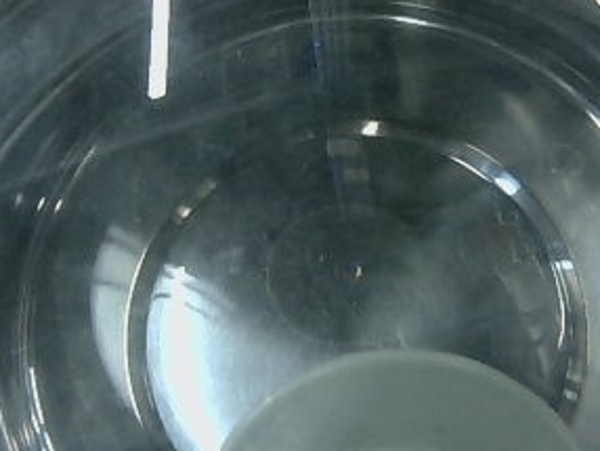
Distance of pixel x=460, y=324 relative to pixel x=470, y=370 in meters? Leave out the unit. 0.123
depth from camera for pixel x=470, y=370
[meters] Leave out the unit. 0.165
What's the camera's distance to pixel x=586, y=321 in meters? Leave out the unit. 0.271
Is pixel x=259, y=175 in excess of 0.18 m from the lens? yes
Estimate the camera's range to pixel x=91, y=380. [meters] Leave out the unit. 0.269
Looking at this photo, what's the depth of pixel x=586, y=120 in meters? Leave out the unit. 0.241
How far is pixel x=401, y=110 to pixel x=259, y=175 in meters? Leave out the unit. 0.044
